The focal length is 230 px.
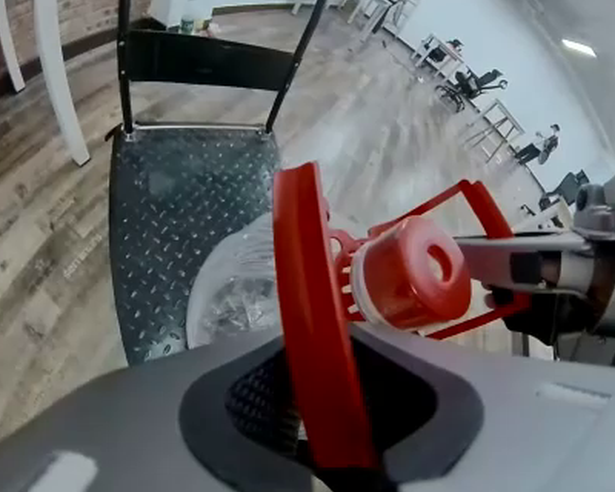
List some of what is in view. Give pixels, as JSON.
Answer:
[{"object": "thin red handle", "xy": [305, 279]}]

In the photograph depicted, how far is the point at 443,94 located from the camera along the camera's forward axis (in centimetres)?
333.8

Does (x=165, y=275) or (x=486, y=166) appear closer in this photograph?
(x=165, y=275)

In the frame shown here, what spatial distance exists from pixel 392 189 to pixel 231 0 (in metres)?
2.14

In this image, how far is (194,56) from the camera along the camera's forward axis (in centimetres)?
43.4

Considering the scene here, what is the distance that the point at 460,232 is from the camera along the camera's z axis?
5.087ft

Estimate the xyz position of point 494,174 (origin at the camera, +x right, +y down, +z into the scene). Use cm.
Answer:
(276.0, -97.1, 270.6)

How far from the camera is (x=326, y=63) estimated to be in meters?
1.71

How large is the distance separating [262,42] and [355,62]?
1198mm

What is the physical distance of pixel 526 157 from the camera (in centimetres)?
399.9

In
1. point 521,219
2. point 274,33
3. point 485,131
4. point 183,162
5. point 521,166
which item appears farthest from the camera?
point 521,166

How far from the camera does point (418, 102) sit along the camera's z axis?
238.2cm

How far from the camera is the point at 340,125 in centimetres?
137.9

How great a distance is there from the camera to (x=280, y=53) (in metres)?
0.51

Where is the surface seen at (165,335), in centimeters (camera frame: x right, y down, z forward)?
(-32.3, 21.3, 48.4)

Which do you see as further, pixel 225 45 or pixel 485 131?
pixel 485 131

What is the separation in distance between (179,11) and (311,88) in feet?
3.37

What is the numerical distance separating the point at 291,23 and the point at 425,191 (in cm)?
226.6
